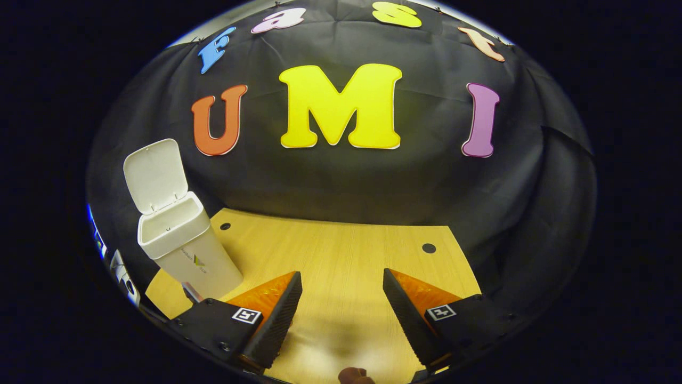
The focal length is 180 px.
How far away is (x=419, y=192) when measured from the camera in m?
0.528

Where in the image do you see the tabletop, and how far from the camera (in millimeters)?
[347, 256], 509 millimeters

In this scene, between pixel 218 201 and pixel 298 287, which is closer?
pixel 298 287

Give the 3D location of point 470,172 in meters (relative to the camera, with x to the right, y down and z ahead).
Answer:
(0.433, -0.098, 0.455)

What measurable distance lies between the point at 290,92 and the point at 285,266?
0.587m

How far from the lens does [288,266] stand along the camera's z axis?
0.460m

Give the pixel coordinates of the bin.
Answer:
(186, 245)

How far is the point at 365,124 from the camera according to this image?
42.8 cm

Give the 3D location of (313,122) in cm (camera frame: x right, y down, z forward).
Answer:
(-8.0, -24.0, 43.8)

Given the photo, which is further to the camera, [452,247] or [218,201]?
[218,201]

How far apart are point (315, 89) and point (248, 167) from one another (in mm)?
368

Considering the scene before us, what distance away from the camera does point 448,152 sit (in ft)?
1.432

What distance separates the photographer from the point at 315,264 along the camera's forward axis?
0.476m

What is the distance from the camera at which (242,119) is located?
450 millimetres

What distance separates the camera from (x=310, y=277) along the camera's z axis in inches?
16.91

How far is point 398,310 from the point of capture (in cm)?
9.7

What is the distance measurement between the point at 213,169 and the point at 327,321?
71.6 centimetres

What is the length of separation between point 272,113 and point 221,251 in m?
0.458

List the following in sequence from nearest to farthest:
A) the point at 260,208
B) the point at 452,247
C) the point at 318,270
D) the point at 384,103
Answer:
the point at 384,103 → the point at 318,270 → the point at 452,247 → the point at 260,208
